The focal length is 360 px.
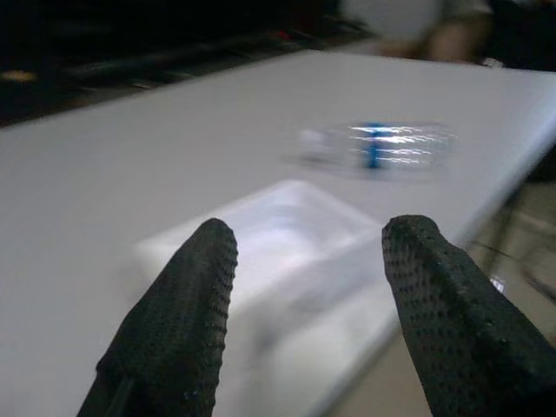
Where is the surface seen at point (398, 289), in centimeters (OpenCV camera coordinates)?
(3.1, 2.1, 9.2)

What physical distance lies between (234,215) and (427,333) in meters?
0.274

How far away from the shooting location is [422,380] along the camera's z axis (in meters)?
0.077

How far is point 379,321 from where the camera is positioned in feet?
0.777

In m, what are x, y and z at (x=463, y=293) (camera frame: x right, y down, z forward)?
(0.034, 0.016, 0.065)

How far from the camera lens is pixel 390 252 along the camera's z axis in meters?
0.099

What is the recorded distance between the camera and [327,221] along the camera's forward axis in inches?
12.91

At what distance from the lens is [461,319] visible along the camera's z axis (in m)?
0.062

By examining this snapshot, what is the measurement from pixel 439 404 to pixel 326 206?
0.282 m

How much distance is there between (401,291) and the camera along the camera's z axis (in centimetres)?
9.0

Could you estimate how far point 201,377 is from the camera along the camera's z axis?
66 mm

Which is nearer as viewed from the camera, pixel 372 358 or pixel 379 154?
pixel 372 358

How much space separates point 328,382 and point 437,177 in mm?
275

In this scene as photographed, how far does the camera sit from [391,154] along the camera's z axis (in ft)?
1.368

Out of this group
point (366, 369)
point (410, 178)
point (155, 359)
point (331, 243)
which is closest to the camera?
point (155, 359)

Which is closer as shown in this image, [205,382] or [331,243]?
[205,382]

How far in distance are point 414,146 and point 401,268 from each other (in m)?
0.368

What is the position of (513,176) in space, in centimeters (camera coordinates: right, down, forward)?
(26.2, -3.6, 39.6)

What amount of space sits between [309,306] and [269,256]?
0.059 metres

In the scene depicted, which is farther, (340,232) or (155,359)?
(340,232)

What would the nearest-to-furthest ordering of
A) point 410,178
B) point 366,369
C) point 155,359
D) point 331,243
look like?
1. point 155,359
2. point 366,369
3. point 331,243
4. point 410,178

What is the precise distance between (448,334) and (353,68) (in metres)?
0.943

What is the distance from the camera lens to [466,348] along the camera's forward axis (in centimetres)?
6.1
